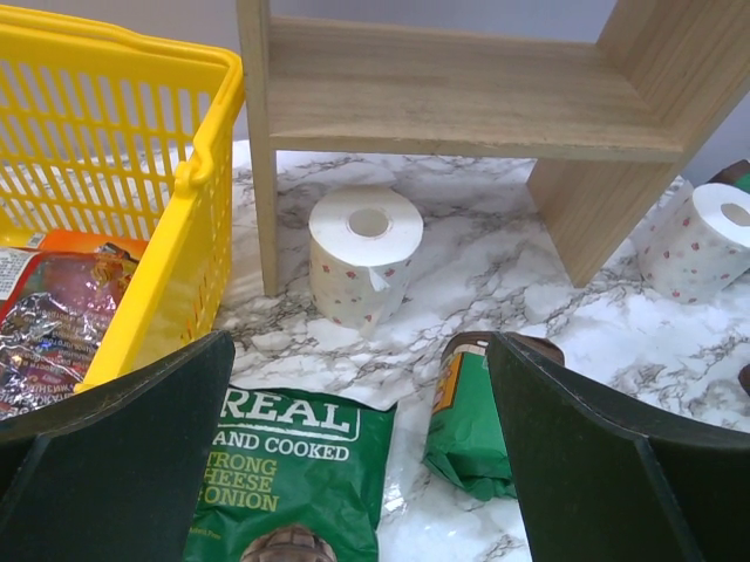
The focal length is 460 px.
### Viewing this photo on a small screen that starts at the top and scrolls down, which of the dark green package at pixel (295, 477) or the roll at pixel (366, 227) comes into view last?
the dark green package

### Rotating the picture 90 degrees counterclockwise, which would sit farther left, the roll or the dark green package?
the roll

